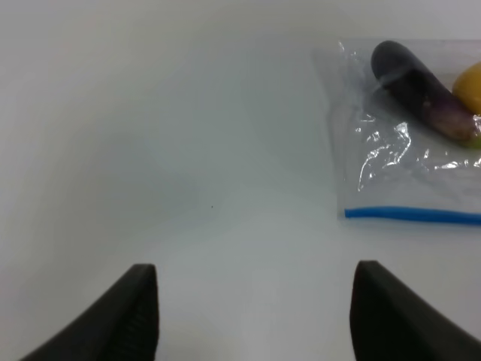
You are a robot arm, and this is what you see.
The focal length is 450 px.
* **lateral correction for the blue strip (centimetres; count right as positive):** +14.9
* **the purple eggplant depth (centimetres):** 44.3
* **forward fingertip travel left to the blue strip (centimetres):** 25.0
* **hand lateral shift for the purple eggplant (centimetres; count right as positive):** +17.9
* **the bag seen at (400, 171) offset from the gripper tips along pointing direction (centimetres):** 29.3
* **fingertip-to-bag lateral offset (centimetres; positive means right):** +14.3
